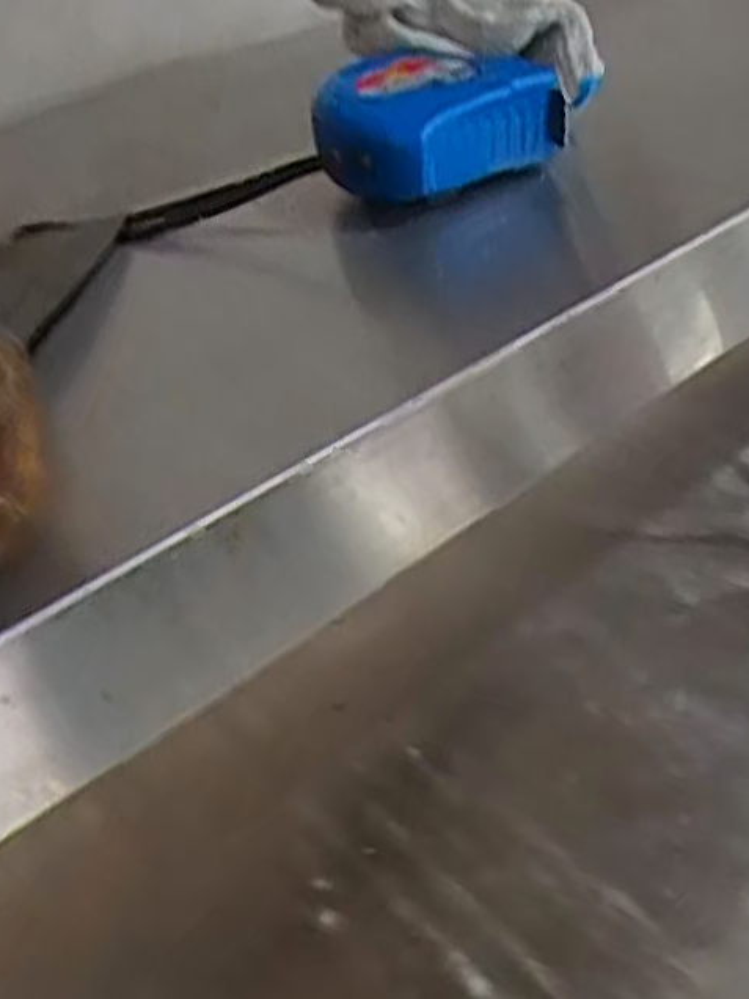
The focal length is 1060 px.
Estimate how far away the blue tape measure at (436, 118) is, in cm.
33.8
